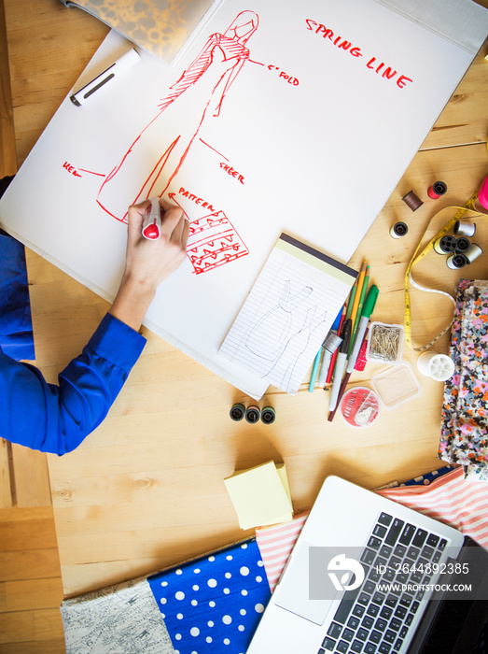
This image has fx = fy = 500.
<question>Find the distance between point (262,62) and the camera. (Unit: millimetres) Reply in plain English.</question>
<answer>The z-distance from the camera to point (262,62) is 712 mm.</answer>
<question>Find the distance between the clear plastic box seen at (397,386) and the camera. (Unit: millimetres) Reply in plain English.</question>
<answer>The z-distance from the camera to the clear plastic box seen at (397,386) is 753 mm.</answer>
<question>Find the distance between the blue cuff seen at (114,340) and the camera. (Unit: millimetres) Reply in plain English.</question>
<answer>The z-distance from the camera to the blue cuff seen at (114,340) is 715 mm.</answer>
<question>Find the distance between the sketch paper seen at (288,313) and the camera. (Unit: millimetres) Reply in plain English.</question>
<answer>The z-distance from the camera to the sketch paper seen at (288,313) is 716 mm.</answer>
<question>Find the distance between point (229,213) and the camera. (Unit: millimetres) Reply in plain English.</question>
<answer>The z-distance from the camera to point (229,213) is 716 mm.</answer>
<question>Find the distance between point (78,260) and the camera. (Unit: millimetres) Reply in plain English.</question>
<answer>The z-distance from the camera to point (78,260) is 738 mm.</answer>
